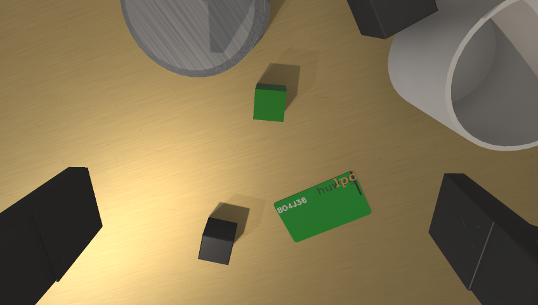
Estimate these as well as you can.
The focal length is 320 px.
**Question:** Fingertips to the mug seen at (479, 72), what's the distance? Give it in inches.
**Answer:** 10.0 in, roughly.

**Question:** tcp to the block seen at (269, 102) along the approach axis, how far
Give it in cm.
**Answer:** Roughly 16.4 cm.

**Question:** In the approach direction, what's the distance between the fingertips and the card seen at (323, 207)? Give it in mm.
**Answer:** 185 mm ahead.

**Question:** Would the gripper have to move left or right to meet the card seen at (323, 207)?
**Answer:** Right.

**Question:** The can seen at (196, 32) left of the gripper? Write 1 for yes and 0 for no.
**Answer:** 1

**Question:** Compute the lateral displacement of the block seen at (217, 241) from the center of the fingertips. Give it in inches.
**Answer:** 2.0 in to the left or so.

